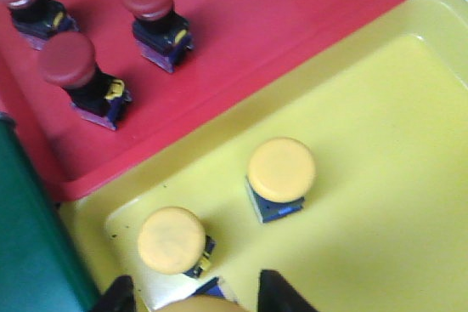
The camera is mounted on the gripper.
- breadth of the red-capped button at (66, 61): 3.5 cm
- the yellow-capped button at (282, 163) aperture needed: 3.6 cm
- the red-capped button at (66, 61) z-depth: 26.2 cm
- Distance (the yellow-capped button at (282, 163), the red-capped button at (66, 61)): 14.7 cm
- Distance (the red plastic tray at (250, 39), the yellow plastic tray at (374, 252)): 18.7 cm
